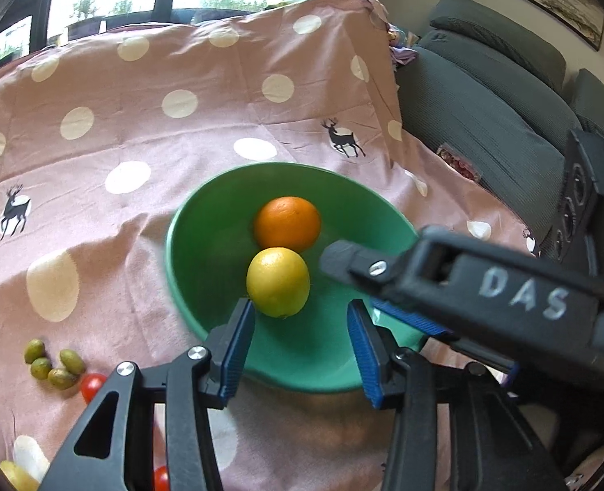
Prompt: Estimate depth: pixel [282, 91]. In mm, please. No need to be exact. Reply in plain English.
Response: Close to 445 mm.

Prompt: Depth to pixel [110, 183], please. In mm, please. No need to be exact. Reply in plain English.
Response: The camera is 254 mm from pixel [110, 183].

Prompt: Pixel [288, 328] or pixel [168, 132]: which one is nearer the camera? Reply in plain English.
Response: Pretty sure it's pixel [288, 328].

Prompt: Who's farther from the camera here, pixel [453, 100] or pixel [321, 448]? Reply in plain English.
Response: My answer is pixel [453, 100].

Prompt: Find the depth of pixel [412, 187]. In mm, please. No need to be exact. Reply in plain English.
Response: Around 412 mm.

